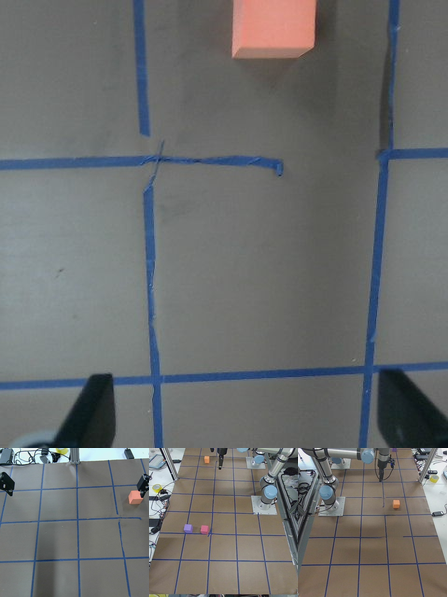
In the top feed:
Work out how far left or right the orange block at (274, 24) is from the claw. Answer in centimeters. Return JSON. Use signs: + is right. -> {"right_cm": 3.7}
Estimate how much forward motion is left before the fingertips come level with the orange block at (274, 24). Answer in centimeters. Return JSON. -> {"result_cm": 21.1}
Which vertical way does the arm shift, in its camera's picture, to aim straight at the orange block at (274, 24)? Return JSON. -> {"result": "up"}
